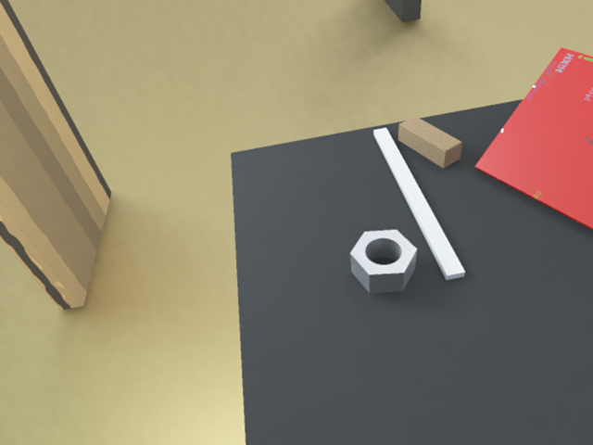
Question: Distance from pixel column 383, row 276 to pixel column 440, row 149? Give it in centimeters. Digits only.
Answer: 14

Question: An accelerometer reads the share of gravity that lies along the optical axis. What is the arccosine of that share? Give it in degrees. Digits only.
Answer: 46

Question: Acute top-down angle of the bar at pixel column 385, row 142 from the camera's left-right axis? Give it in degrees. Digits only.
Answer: 81

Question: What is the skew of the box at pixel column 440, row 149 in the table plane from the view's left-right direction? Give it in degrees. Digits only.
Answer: 57

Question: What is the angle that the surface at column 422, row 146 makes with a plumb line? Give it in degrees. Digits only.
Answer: 0

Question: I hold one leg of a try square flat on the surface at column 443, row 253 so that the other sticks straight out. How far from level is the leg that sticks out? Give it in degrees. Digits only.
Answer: 89

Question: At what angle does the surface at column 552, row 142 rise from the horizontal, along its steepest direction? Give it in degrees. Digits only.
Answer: 39

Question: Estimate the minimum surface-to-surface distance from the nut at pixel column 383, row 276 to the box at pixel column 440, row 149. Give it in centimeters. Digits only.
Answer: 10

